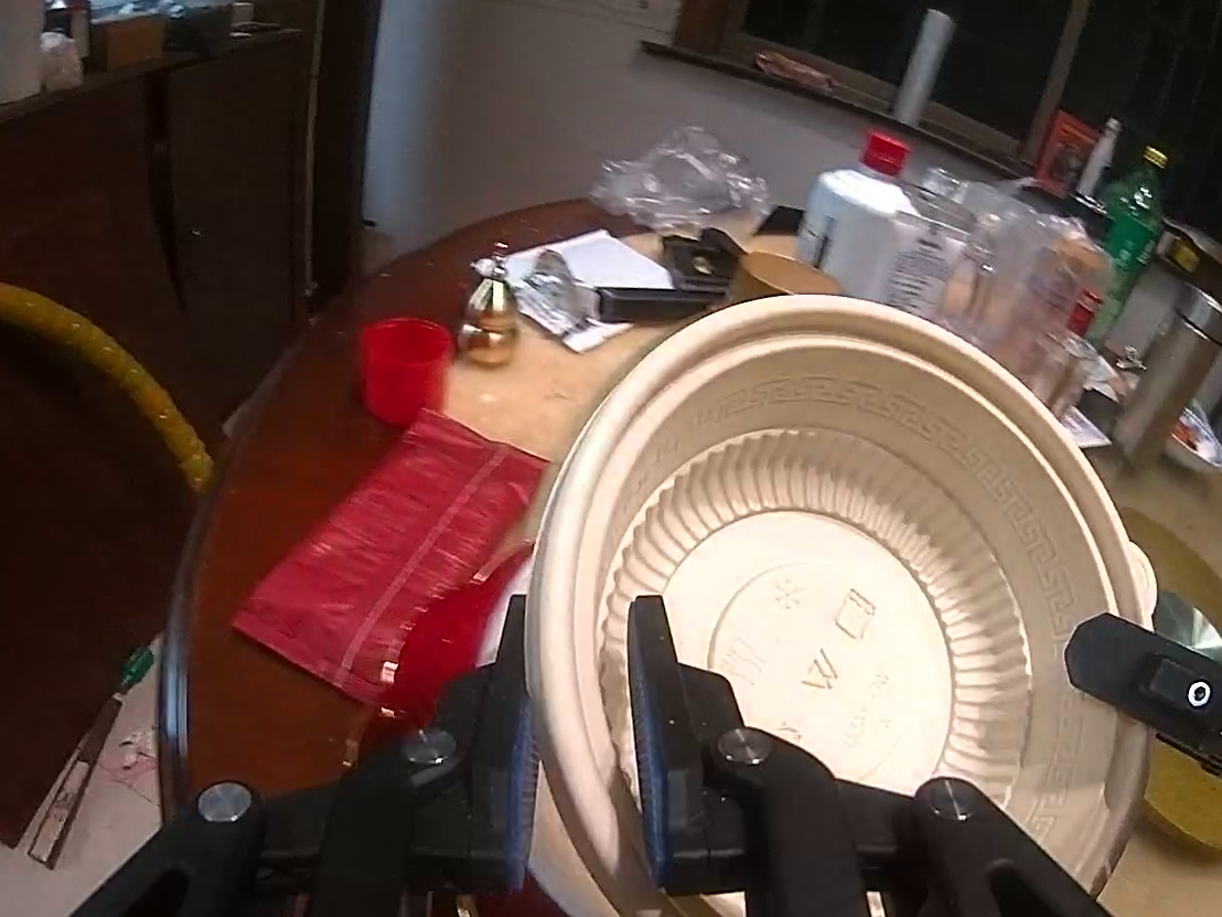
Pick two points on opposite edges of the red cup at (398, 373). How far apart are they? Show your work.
Physical size ≈ 5.3 cm
Edges: (358, 373), (447, 373)
Size in the image = 447 − 358 = 89 px
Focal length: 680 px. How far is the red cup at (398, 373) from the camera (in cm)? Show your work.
Depth = focal length × physical size ÷ size in the image = 680 × 5.3 ÷ 89 = 40.5 cm
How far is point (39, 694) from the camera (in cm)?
71.7
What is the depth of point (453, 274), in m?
0.546
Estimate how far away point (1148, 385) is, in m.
0.503
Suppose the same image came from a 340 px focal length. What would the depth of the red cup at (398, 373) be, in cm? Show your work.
Depth = focal length × physical size ÷ size in the image = 340 × 5.3 ÷ 89 = 20.2 cm
